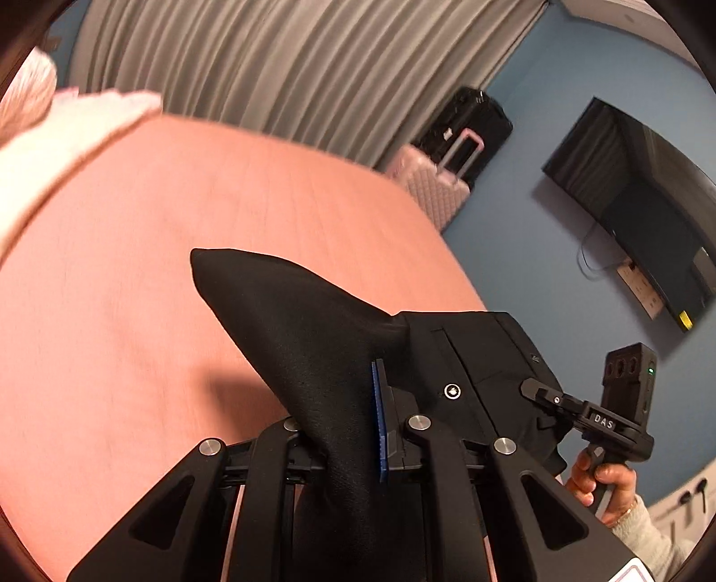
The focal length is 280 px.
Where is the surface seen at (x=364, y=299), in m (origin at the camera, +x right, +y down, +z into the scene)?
(0.014, -0.002, 0.536)

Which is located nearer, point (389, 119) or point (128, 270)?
point (128, 270)

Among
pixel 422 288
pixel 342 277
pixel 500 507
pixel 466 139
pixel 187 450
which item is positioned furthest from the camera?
pixel 466 139

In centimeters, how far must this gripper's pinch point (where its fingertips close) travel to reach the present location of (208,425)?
22.9

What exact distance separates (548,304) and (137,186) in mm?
1478

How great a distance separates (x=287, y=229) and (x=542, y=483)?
581 millimetres

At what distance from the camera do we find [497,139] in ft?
3.95

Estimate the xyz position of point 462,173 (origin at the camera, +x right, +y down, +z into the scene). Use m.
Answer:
(0.580, -0.702, 1.347)

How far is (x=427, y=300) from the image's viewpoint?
650 millimetres

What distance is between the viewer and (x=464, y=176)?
4.509 ft

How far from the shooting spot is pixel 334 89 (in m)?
1.20

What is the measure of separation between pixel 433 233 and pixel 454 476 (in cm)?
100.8

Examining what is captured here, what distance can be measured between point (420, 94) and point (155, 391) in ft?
5.79

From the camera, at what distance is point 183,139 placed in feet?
2.02

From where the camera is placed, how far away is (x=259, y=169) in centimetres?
68.5

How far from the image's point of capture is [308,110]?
4.120 feet

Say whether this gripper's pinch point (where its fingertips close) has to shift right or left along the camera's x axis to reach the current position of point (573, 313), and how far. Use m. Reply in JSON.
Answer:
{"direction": "right", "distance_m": 0.923}

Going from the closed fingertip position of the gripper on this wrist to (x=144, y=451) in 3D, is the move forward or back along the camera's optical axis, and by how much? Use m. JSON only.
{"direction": "forward", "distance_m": 0.062}

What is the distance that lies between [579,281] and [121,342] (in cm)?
142.4

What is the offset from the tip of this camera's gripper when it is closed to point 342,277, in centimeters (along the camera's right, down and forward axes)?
(-2.9, -8.0, 41.4)

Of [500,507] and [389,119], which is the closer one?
[500,507]

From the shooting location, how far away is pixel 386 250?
71.2cm

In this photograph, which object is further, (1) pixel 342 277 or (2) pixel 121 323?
(1) pixel 342 277

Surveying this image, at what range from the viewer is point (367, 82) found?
3.882ft

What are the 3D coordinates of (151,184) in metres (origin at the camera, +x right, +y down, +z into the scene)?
(-0.436, -0.246, 0.432)

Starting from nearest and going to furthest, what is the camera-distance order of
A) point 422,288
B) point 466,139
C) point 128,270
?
point 128,270, point 422,288, point 466,139

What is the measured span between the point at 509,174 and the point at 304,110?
1168 millimetres
